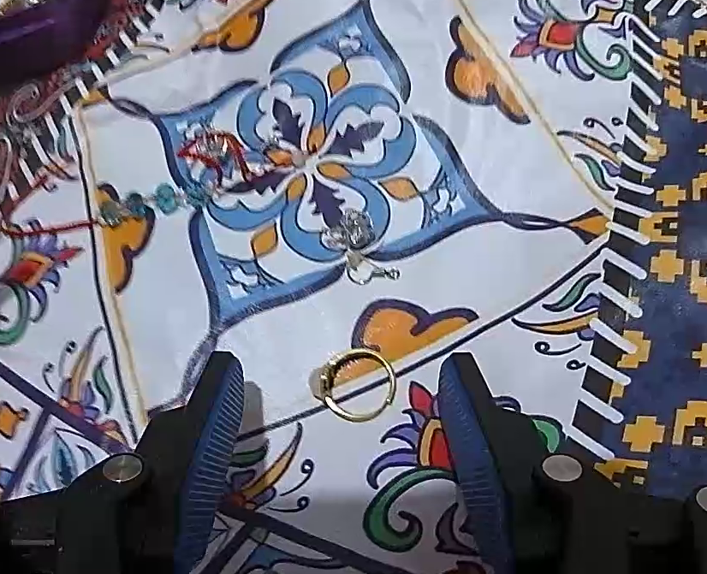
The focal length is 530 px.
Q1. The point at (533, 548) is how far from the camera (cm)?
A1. Roughly 6.8cm.

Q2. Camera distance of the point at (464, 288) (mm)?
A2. Its depth is about 144mm.

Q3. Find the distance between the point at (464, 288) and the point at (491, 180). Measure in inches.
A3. Approximately 1.4in.

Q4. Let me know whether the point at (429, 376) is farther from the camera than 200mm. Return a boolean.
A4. False

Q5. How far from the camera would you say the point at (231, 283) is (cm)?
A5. The point at (231, 283) sits about 14.9cm away.

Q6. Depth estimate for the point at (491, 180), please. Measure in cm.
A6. Depth: 15.5cm.

